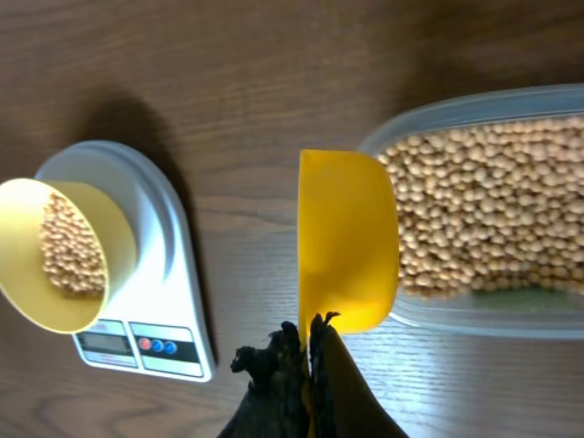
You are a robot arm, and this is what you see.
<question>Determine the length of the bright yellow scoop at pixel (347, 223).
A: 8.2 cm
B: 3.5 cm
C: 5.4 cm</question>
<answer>C</answer>
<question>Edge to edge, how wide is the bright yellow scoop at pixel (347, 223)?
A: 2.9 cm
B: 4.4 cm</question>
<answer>A</answer>
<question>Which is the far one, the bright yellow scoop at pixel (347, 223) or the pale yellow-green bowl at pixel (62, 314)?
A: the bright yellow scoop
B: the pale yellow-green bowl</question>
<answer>B</answer>
